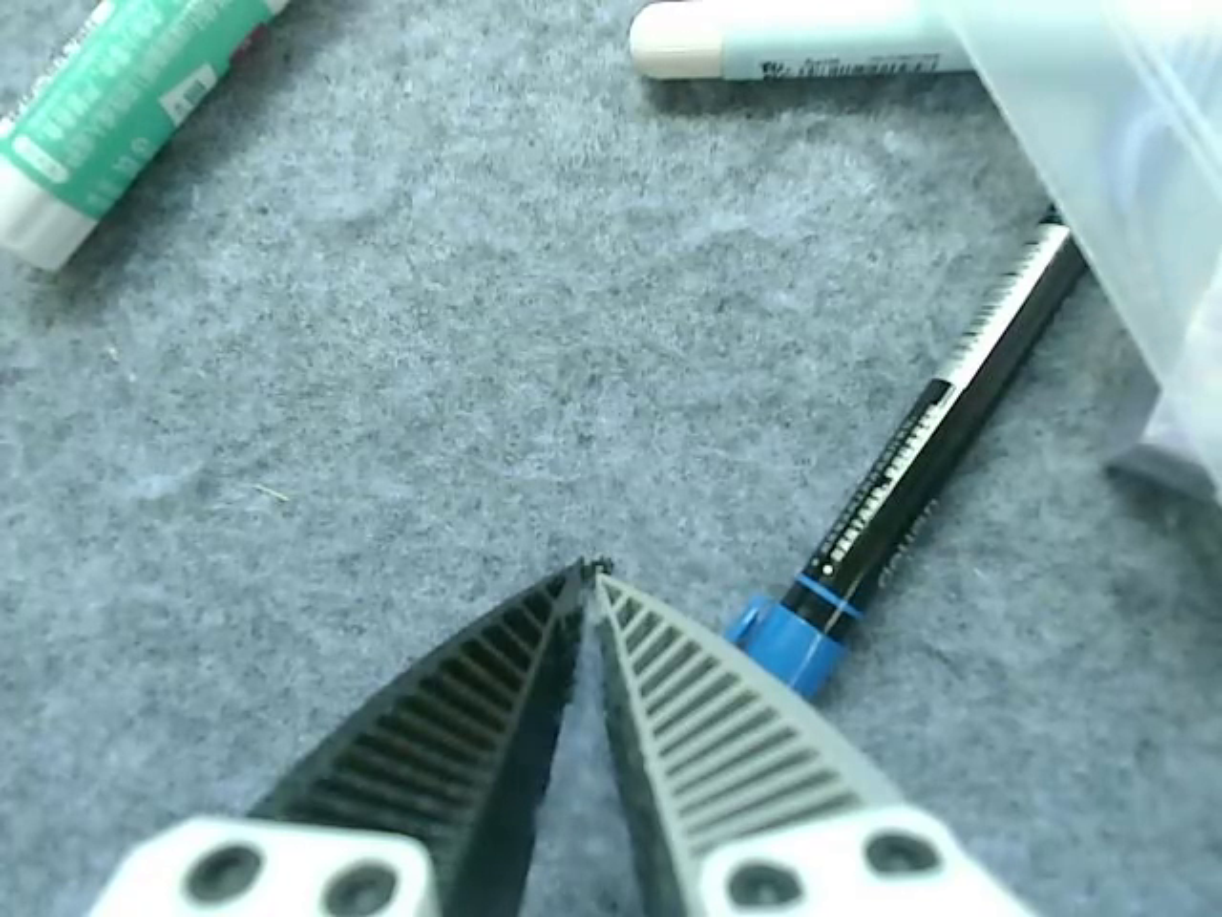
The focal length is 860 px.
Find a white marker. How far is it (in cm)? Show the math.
Position in the image: (821, 41)
Opposite edges: (629, 40), (955, 40)
Size in pixels = 955 − 629 = 326 px
True size ≈ 4.9 cm
Depth = focal length × true size ÷ size in pixels = 860 × 4.9 ÷ 326 = 12.9 cm
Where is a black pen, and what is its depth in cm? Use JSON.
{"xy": [915, 478], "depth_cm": 12.5}
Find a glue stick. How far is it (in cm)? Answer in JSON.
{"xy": [115, 107], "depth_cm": 13.5}
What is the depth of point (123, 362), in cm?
14.6
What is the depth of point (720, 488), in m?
0.14
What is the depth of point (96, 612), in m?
0.14
